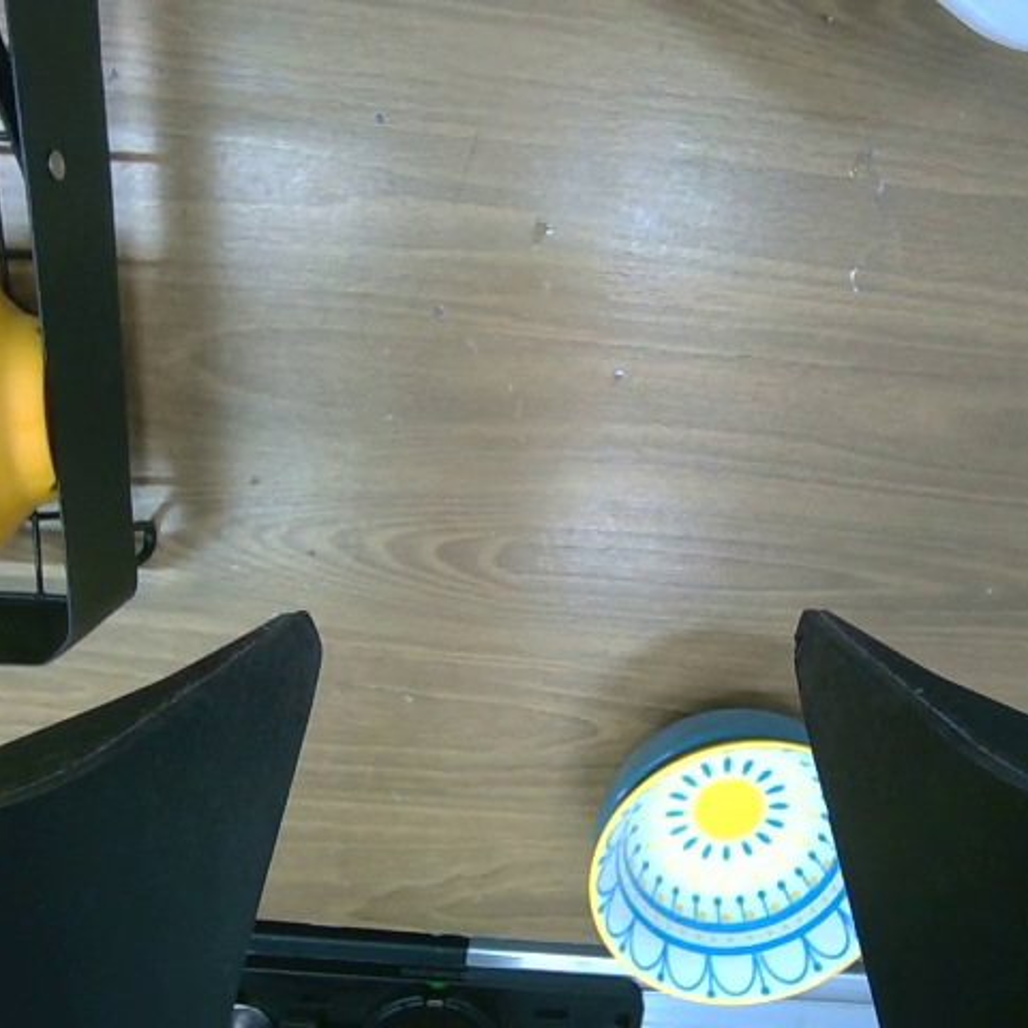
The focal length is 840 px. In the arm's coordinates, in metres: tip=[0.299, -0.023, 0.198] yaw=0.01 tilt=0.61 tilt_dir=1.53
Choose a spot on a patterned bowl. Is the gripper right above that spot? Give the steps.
Patterned bowl: pixel (716, 879)
Going straight down, the gripper lands at: (552, 444)
Gap right in the picture ≈ 0.069 m
Gap up in the picture ≈ -0.193 m
Picture right, in the arm's axes = (cos(yaw), sin(yaw)) = (cos(0.01), sin(0.01)) = (1.000, 0.010)
Picture up, in the arm's axes = (-sin(yaw), cos(yaw)) = (-0.010, 1.000)
Move = gap right * picture right + gap up * picture up = 0.069 * (1.000, 0.010) + (-0.193) * (-0.010, 1.000) = (0.071, -0.192) m
Target = tip + move = (0.299, -0.023) + (0.071, -0.192) = (0.370, -0.215) m
Distance to move = sqrt(0.071^2 + (-0.192)^2) = 0.205 m
Lined up (within 0.02 m)? 0.205 >= 0.02, so no
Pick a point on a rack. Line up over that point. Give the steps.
Rack: pixel (46, 91)
Going straight down, the gripper lands at: (552, 444)
Gap right in the picture ≈ -0.140 m
Gap up in the picture ≈ 0.113 m
Picture right, in the arm's axes = (cos(yaw), sin(yaw)) = (cos(0.01), sin(0.01)) = (1.000, 0.010)
Picture up, in the arm's axes = (-sin(yaw), cos(yaw)) = (-0.010, 1.000)
Move = gap right * picture right + gap up * picture up = -0.140 * (1.000, 0.010) + 0.113 * (-0.010, 1.000) = (-0.141, 0.112) m
Target = tip + move = (0.299, -0.023) + (-0.141, 0.112) = (0.158, 0.089) m
Distance to move = sqrt((-0.141)^2 + 0.112^2) = 0.180 m
Lined up before the move (within 0.02 m)? 0.180 >= 0.02, so no
